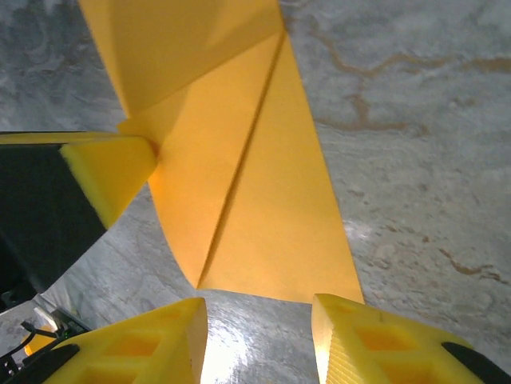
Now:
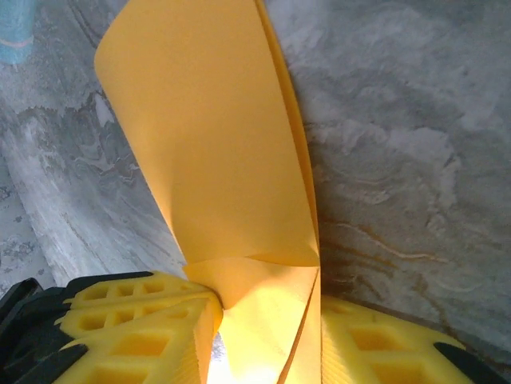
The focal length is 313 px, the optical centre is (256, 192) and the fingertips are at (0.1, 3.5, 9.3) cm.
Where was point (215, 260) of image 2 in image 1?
[157, 105]
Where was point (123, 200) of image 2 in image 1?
[73, 96]
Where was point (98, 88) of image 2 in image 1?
out of view
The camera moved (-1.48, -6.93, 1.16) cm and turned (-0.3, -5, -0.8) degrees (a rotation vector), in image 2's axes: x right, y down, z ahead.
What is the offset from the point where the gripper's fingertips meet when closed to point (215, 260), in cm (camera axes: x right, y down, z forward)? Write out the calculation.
Same point in image 1: (157, 105)
Lens distortion: small
Corrected for the turn = (157, 105) rotated by (0.3, 5, 0.8) degrees = (187, 104)
Parallax in y = 104 - 260 = -156 px
Pixels from centre = 104 - 192 = -88 px
Depth = (focal length * move down - pixels from centre * move ahead) / parallax = (313 * (-6.93) - (-88) * 1.16) / (-156) = (-2169.09 - (-102.08)) / (-156) = -2067.01 / (-156) = 13.3 cm
Right of the camera = (x - centre x) * depth / focal length = (215 - 256) * 13.3 / 313 = -1.7 cm
Down from the camera = (y - centre y) * depth / focal length = (260 - 192) * 13.3 / 313 = 2.9 cm
From the fingertips = (right, down, depth) - fingertips = (-1.7, 2.9, 13.3) - (0.1, 3.5, 9.3) = (-1.8, -0.6, 4.0) cm
Is that point where the fingertips would close? no
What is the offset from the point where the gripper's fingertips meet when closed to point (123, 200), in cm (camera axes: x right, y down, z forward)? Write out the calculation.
Same point in image 1: (73, 96)
Lens distortion: small
Corrected for the turn = (73, 96) rotated by (0.3, 5, 0.8) degrees = (109, 96)
Parallax in y = 96 - 200 = -104 px
Pixels from centre = 96 - 192 = -96 px
Depth = (focal length * move down - pixels from centre * move ahead) / parallax = (313 * (-6.93) - (-96) * 1.16) / (-104) = (-2169.09 - (-111.36)) / (-104) = -2057.73 / (-104) = 19.8 cm
Right of the camera = (x - centre x) * depth / focal length = (123 - 256) * 19.8 / 313 = -8.4 cm
Down from the camera = (y - centre y) * depth / focal length = (200 - 192) * 19.8 / 313 = 0.5 cm
From the fingertips = (right, down, depth) - fingertips = (-8.4, 0.5, 19.8) - (0.1, 3.5, 9.3) = (-8.5, -3.0, 10.5) cm
Is that point where the fingertips would close? no
